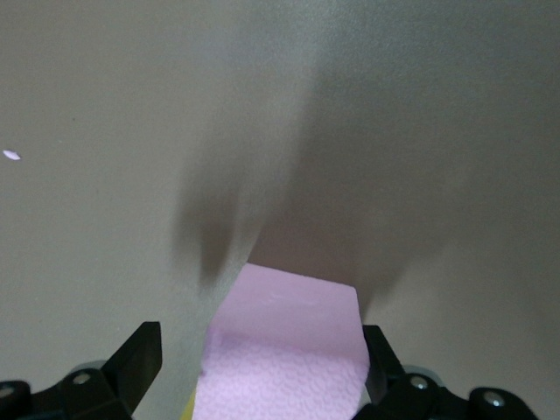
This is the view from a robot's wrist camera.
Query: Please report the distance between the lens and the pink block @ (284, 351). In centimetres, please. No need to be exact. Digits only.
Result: 12
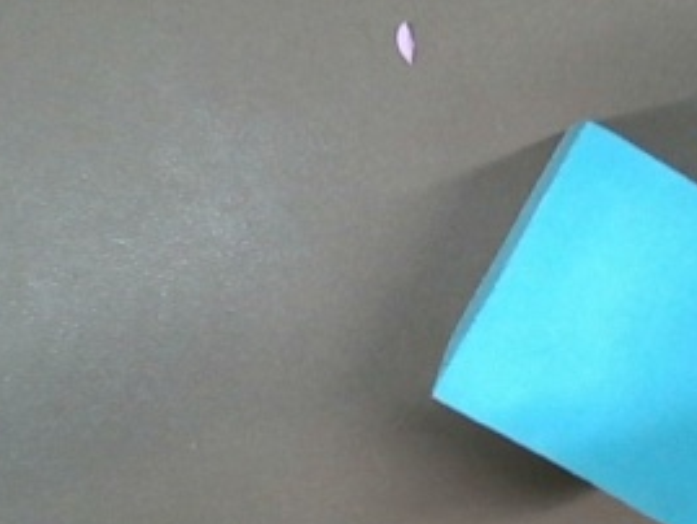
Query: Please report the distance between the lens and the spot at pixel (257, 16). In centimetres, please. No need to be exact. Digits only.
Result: 25
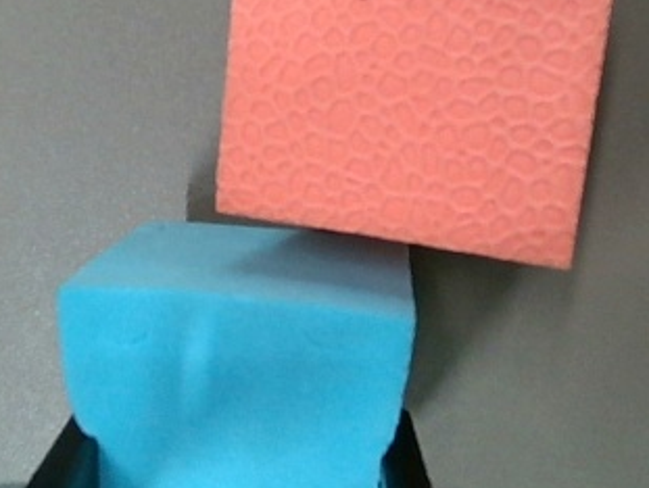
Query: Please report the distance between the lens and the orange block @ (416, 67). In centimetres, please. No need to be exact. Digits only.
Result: 13
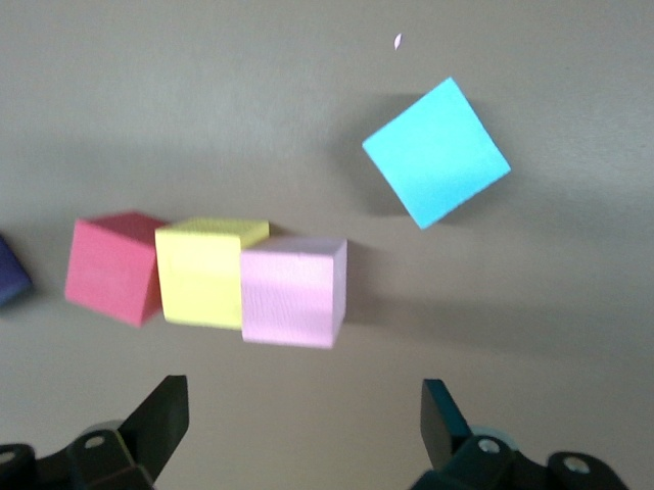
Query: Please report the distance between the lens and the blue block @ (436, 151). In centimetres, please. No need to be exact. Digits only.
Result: 22
